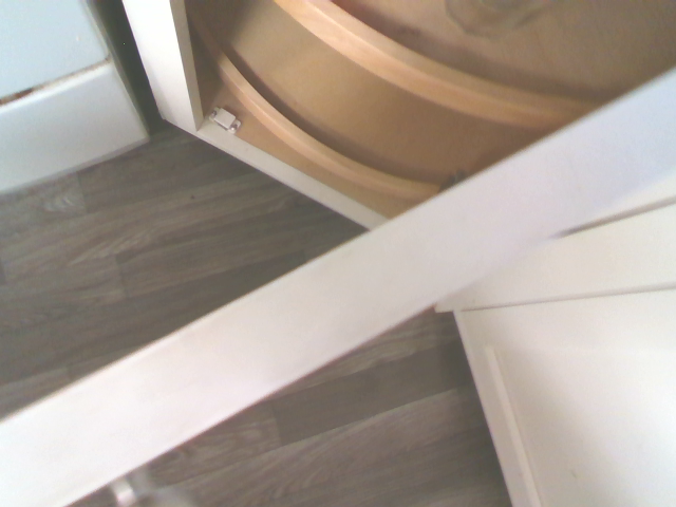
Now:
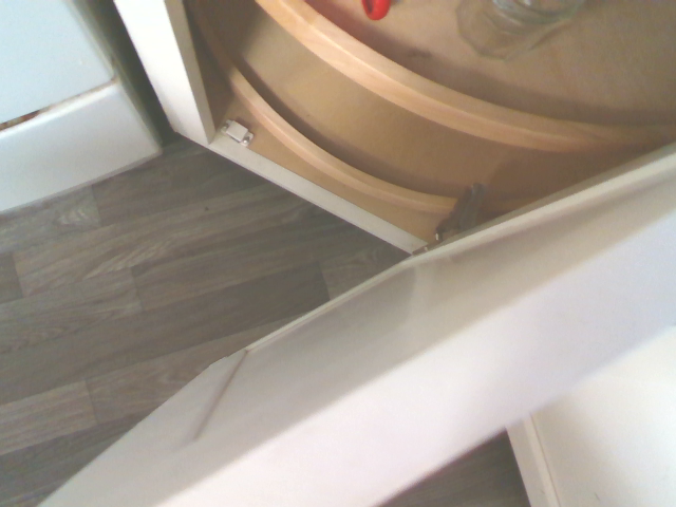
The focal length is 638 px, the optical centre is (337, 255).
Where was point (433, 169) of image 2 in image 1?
[417, 156]
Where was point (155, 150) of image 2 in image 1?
[143, 136]
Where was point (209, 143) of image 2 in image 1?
[197, 130]
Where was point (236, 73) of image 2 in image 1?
[225, 60]
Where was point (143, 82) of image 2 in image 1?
[133, 66]
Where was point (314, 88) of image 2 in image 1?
[301, 75]
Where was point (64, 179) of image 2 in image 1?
[52, 162]
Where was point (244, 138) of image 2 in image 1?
[232, 126]
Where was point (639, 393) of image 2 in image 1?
[618, 359]
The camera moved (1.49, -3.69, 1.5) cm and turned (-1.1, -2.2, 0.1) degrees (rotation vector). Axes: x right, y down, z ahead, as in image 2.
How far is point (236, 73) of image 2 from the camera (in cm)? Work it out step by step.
In image 1: (225, 60)
Lens distortion: small
With the camera's turn undone = (225, 60) rotated by (1.1, 2.2, -0.1) degrees = (249, 48)
Shift in y = 48 - 73 = -25 px
Pixels from centre = 48 - 255 = -207 px
Depth = (focal length · move down - pixels from centre · move ahead) / shift = (638 · (-3.69) - (-207) · 1.5) / (-25) = (-2354.22 - (-310.5)) / (-25) = -2043.72 / (-25) = 81.7 cm
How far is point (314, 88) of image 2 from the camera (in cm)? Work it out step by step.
In image 1: (301, 75)
Lens distortion: small
With the camera's turn undone = (301, 75) rotated by (1.1, 2.2, -0.1) degrees = (325, 62)
Shift in y = 62 - 88 = -26 px
Pixels from centre = 62 - 255 = -193 px
Depth = (focal length · move down - pixels from centre · move ahead) / shift = (638 · (-3.69) - (-193) · 1.5) / (-26) = (-2354.22 - (-289.5)) / (-26) = -2064.72 / (-26) = 79.4 cm
